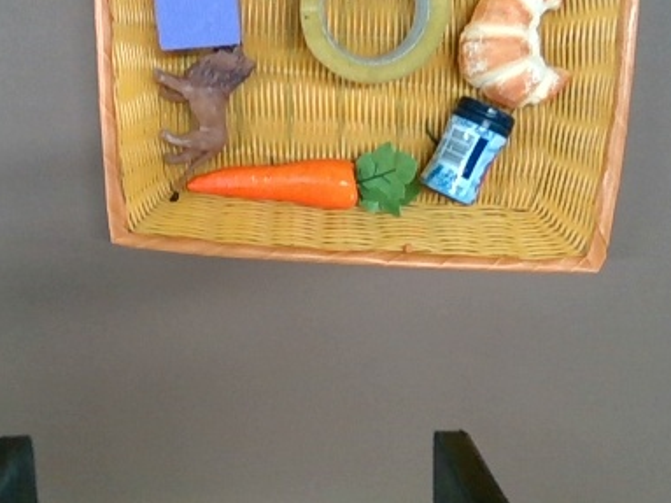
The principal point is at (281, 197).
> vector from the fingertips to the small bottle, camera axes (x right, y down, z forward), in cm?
(16.4, -11.0, 36.5)
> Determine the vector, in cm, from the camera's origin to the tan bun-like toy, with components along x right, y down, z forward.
(17.1, -9.9, 51.5)
